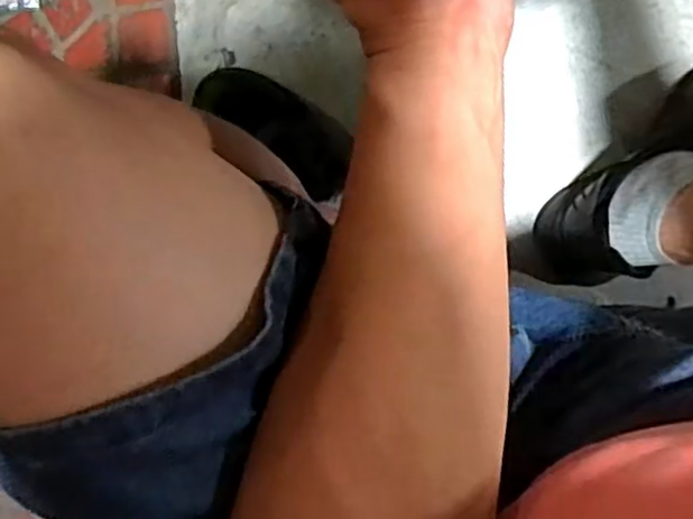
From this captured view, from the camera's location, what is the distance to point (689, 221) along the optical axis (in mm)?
532

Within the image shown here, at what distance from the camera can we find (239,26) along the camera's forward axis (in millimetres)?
670

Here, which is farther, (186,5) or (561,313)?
(186,5)

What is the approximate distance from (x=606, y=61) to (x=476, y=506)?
50.9 centimetres

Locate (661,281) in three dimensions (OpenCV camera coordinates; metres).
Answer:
(0.303, 0.016, 0.711)

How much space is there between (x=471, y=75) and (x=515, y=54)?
40.4cm

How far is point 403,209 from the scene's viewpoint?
0.289m

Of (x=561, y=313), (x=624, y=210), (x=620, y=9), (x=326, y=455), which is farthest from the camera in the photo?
(x=620, y=9)

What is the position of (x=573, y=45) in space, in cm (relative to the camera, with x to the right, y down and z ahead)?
(21.5, -20.6, 66.2)

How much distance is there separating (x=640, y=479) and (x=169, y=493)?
17.8 cm

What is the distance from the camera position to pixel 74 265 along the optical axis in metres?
0.240

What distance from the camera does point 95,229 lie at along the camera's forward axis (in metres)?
0.240

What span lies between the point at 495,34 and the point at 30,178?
0.194 m

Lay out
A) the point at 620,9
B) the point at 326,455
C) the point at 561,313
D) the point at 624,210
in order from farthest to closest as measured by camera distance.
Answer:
the point at 620,9
the point at 624,210
the point at 561,313
the point at 326,455

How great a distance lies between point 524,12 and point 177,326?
518 mm

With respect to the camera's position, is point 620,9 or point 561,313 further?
point 620,9

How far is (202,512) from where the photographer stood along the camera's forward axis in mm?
296

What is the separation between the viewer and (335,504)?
0.274 meters

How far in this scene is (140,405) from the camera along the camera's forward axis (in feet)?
0.863

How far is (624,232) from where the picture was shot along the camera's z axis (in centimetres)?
57.6

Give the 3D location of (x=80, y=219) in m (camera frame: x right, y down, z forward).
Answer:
(-0.089, -0.015, 0.236)

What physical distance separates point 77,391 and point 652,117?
58.9 centimetres
